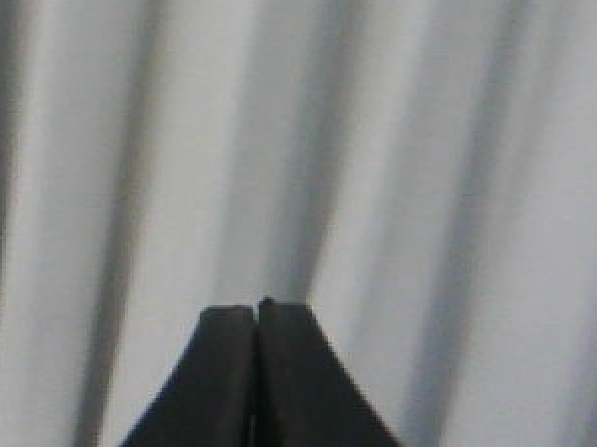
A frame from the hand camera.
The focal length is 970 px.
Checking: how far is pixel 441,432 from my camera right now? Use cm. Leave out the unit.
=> 71.5
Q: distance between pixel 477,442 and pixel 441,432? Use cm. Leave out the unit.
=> 2.8
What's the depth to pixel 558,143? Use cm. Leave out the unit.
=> 62.4
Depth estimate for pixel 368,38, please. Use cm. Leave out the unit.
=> 63.5
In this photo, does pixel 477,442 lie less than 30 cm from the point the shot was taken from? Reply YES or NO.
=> NO.
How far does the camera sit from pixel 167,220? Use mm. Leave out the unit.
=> 662
